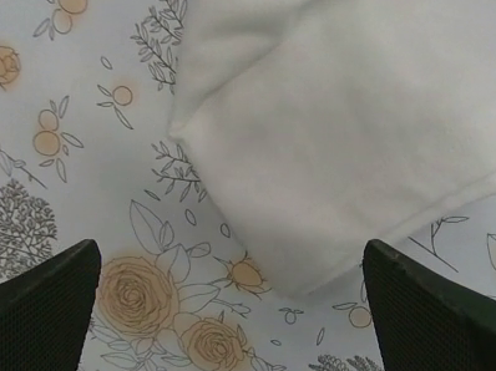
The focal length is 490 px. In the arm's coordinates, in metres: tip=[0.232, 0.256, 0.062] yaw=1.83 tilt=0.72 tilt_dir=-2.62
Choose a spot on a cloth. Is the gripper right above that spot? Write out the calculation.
Cloth: at (399, 49)
Where the gripper would land: (259, 214)
Offset right in the image ≈ 0.051 m
Offset up in the image ≈ 0.063 m
Image right, in the arm's axes = (cos(yaw), sin(yaw)) = (cos(1.83), sin(1.83)) = (-0.256, 0.967)
Image up, in the arm's axes = (-sin(yaw), cos(yaw)) = (-0.967, -0.256)
Move = offset right * image right + offset up * image up = 0.051 * (-0.256, 0.967) + 0.063 * (-0.967, -0.256) = (-0.074, 0.033) m
Goal = tip + move = (0.232, 0.256) + (-0.074, 0.033) = (0.158, 0.289) m
Length of the move = sqrt((-0.074)^2 + 0.033^2) = 0.081 m
Lined up (within 0.02 m)? 0.081 >= 0.02, so no
